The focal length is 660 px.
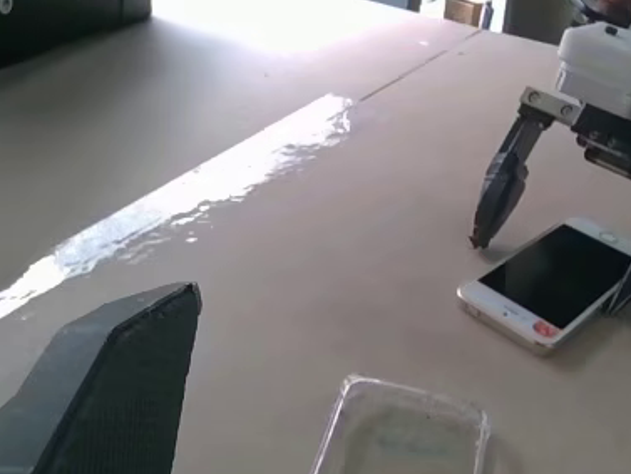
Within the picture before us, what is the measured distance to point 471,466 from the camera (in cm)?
21.6

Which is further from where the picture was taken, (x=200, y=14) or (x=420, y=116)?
(x=200, y=14)

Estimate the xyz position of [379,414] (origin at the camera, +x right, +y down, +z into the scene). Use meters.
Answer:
(0.023, 0.063, 0.231)

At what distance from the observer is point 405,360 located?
25.6cm

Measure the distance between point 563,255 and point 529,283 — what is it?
3.5 cm

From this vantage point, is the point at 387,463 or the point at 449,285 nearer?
the point at 387,463

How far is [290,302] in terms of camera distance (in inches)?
11.08

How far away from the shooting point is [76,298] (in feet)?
0.904

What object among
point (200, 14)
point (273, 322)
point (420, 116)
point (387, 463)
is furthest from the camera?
point (200, 14)

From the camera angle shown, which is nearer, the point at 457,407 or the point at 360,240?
the point at 457,407

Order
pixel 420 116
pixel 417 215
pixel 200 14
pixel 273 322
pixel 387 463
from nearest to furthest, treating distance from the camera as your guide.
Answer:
pixel 387 463, pixel 273 322, pixel 417 215, pixel 420 116, pixel 200 14

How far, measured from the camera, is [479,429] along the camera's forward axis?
0.230 m

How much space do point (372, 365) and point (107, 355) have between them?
0.191 meters

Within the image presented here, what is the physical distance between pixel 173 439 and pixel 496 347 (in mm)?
205

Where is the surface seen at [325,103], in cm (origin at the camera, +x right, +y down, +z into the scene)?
(0.8, -9.6, 48.3)

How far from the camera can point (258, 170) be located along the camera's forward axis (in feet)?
1.266

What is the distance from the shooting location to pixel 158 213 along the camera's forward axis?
33.8cm

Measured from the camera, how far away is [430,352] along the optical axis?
261 mm

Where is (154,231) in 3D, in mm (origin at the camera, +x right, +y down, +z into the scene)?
(-76, -2, 324)

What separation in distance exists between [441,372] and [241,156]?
0.658 feet

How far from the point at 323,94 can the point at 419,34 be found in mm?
215

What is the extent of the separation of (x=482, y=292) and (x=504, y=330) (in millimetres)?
24

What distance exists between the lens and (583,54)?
255mm
